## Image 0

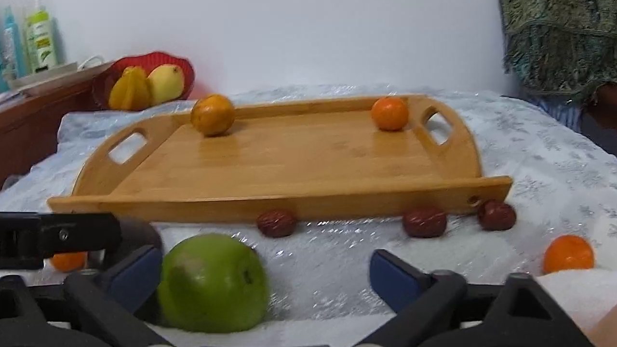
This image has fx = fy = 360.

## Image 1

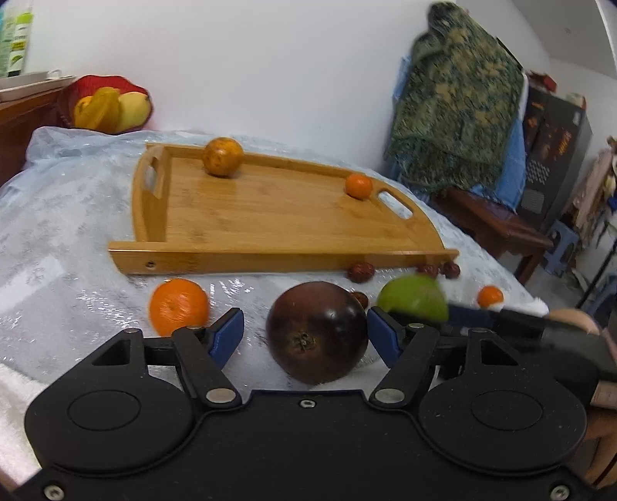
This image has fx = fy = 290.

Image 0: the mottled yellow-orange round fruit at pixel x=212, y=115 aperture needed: 52 mm
